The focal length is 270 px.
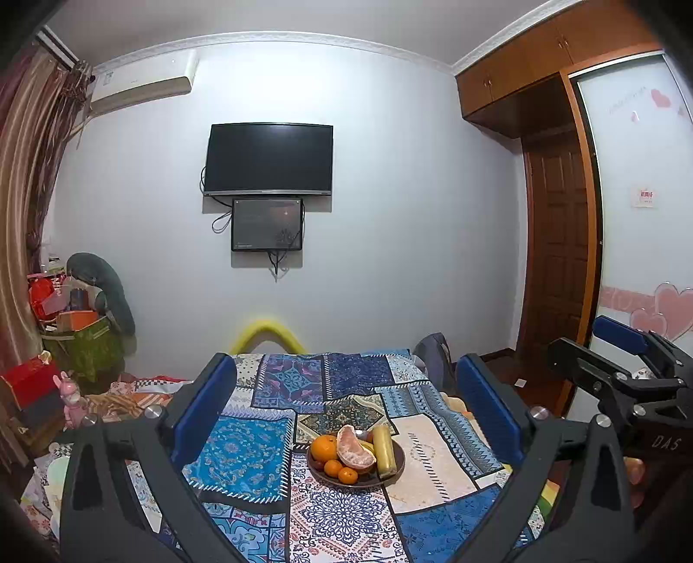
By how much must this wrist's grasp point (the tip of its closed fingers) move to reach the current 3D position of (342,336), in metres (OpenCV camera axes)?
(-0.032, 0.321, 1.513)

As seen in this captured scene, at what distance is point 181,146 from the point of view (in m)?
1.221

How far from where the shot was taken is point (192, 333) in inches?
54.29

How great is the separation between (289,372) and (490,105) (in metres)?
2.017

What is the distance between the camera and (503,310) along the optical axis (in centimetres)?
203.5

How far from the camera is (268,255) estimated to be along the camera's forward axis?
1.461m

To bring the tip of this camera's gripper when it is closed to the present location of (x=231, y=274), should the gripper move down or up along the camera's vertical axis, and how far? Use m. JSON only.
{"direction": "up", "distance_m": 0.060}

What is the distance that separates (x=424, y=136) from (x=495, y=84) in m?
0.691

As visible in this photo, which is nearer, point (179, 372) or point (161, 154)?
point (161, 154)

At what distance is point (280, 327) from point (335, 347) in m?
0.369

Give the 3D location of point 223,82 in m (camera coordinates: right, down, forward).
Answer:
(-0.790, -1.251, 1.215)

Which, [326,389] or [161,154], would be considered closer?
[326,389]

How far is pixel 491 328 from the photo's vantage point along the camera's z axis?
6.623ft

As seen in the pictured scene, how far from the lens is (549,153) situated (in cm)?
153.5

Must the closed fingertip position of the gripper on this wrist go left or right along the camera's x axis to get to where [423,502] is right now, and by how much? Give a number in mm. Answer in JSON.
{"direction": "right", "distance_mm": 131}

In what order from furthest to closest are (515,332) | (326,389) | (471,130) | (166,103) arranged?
(515,332) → (471,130) → (166,103) → (326,389)

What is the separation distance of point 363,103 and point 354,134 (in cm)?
26.0

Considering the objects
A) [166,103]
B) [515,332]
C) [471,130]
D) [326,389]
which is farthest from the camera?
[515,332]

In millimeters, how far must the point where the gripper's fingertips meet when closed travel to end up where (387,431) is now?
417

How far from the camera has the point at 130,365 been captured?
1.264 metres

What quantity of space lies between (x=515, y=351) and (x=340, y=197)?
6.614 ft

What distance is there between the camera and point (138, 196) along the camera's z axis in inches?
46.53

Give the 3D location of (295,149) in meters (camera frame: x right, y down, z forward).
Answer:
(-0.291, -0.725, 1.352)

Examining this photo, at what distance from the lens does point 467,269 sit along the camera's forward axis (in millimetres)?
1849

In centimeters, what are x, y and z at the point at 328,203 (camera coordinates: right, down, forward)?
(-11.3, -43.9, 151.3)

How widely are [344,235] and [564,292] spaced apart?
5.639 feet
